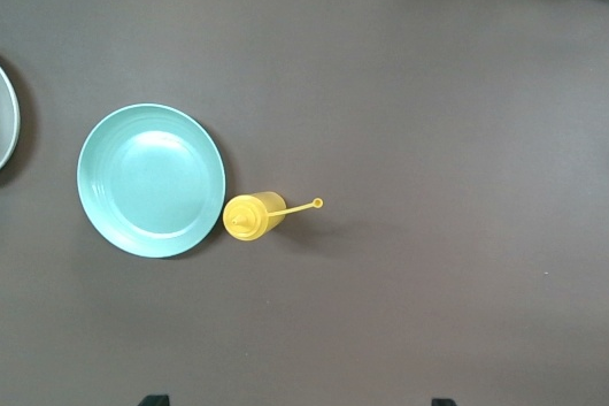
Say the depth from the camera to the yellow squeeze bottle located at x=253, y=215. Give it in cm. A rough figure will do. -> 45
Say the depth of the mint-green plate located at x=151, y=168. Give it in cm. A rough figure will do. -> 59
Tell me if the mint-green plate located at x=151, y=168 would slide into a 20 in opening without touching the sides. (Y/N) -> Y
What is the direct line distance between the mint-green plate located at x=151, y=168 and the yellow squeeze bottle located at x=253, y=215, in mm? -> 229
